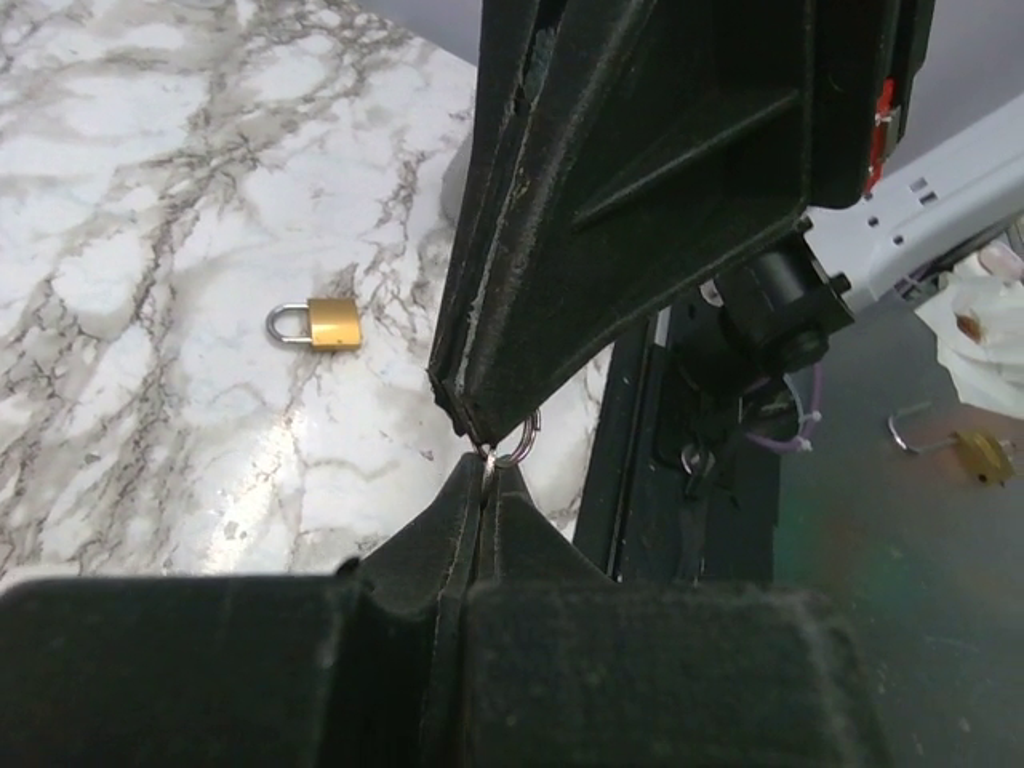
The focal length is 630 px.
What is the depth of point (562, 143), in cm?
9.1
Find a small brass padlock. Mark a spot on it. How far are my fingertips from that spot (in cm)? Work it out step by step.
Where the fingertips would meet: pixel (489, 470), depth ≈ 14.9 cm
Small brass padlock: pixel (332, 319), depth ≈ 40.7 cm
Forward = object depth - fingertip depth = 40.7 - 14.9 = 25.8 cm
Right of the fingertips ≈ -11.3 cm
Down from the fingertips ≈ -6.6 cm
Total distance = sqrt(forward^2 + right^2 + down^2) = sqrt(25.8^2 + (-11.3)^2 + (-6.6)^2) = 28.9 cm
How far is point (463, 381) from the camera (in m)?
0.098
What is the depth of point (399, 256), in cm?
47.0
